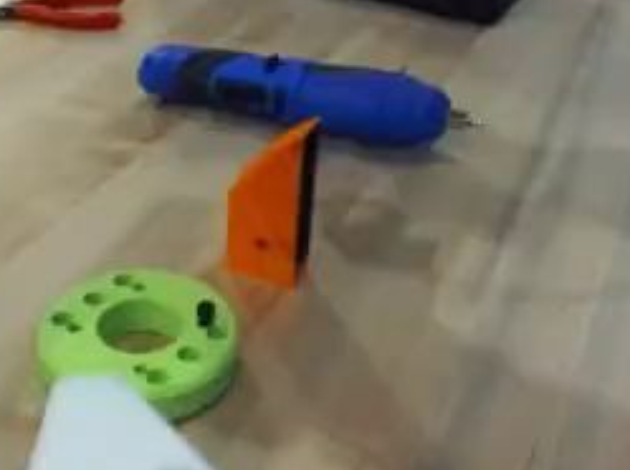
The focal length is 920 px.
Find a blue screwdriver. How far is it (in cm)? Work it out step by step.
Position in the image: (380, 109)
Edges: (141, 76), (472, 120)
Size in pixels = √((472 - 141)² + (120 - 76)²) = 334 px
Real size ≈ 22.5 cm
Distance from the camera = focal length · real size / size in pixels = 920 · 22.5 / 334 = 62.0 cm
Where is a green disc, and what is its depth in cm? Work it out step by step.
Position in the image: (140, 327)
Edges: (48, 308), (234, 366)
Size in pixels = √((234 - 48)² + (366 - 308)²) = 195 px
Real size ≈ 8.8 cm
Distance from the camera = focal length · real size / size in pixels = 920 · 8.8 / 195 = 41.5 cm
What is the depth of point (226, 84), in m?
0.59
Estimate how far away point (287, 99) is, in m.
0.58
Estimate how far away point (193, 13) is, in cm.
75.8
